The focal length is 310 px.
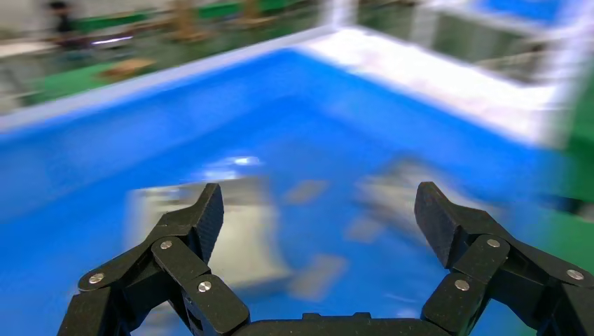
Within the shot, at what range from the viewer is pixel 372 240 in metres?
0.301

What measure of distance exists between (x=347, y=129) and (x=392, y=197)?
0.141 metres

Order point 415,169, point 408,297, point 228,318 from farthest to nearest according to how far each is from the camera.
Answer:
1. point 415,169
2. point 408,297
3. point 228,318

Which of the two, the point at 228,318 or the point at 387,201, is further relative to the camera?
the point at 387,201

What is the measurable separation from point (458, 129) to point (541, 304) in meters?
0.298

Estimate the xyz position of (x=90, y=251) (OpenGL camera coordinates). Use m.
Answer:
(-0.198, -0.076, -0.288)

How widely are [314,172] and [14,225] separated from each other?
0.326m

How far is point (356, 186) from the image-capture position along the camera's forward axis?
0.360 meters

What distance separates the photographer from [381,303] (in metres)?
0.253

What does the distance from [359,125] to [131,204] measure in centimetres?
31.4

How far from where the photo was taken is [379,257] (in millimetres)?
287

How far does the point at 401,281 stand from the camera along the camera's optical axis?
0.268 meters

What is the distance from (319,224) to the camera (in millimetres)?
316

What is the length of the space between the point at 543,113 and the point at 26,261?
0.786 meters

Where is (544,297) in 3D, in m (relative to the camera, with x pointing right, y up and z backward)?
(0.078, -0.040, -0.095)

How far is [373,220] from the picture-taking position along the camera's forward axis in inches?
12.64

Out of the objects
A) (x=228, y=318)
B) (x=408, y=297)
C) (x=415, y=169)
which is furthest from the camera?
(x=415, y=169)

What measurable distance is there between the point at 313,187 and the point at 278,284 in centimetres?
12.8

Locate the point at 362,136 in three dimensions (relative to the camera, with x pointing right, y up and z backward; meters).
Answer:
(0.092, 0.050, -0.435)

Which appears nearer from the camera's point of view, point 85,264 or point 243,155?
point 85,264

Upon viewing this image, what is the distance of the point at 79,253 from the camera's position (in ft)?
0.942

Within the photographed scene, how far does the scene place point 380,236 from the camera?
1.002ft
